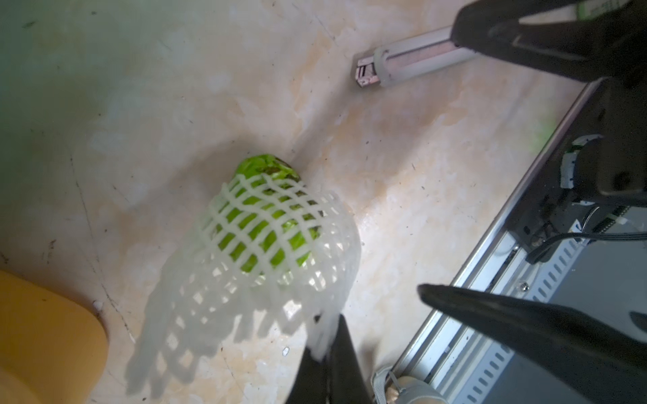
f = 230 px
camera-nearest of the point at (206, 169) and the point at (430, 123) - the point at (206, 169)
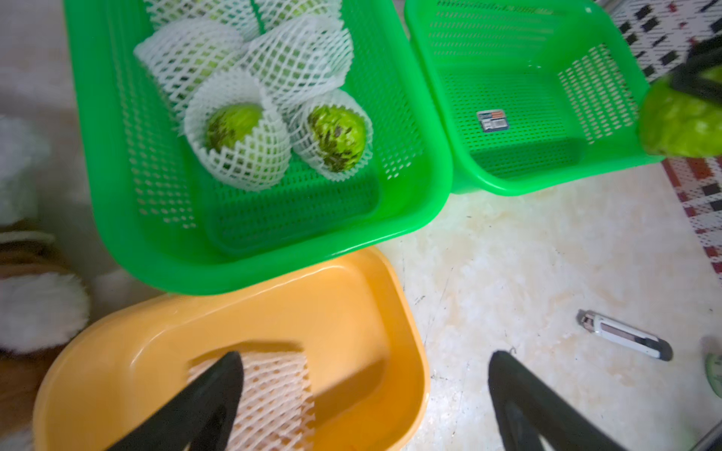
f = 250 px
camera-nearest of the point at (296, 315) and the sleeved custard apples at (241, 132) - the sleeved custard apples at (241, 132)
